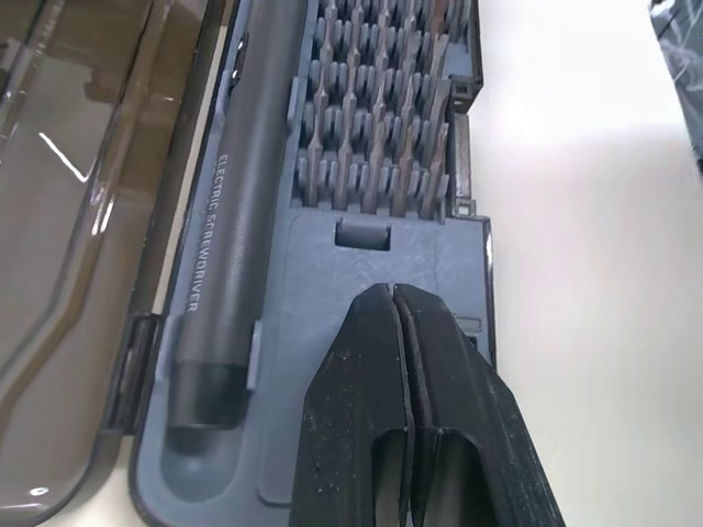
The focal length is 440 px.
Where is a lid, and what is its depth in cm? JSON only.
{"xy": [96, 103], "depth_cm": 14.0}
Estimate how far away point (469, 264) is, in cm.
11.7
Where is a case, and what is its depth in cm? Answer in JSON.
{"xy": [105, 123], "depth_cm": 13.7}
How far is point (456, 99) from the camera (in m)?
0.135
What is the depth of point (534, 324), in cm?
13.5
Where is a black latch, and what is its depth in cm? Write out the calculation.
Location: (135, 357)
Endpoints: (120, 429), (146, 313)
Apparent span = √((146 - 120)² + (429 - 313)²) = 119 px
Physical span ≈ 2.9 cm
Distance = focal length · physical span / apparent span = 440 · 2.9 / 119 = 10.7 cm
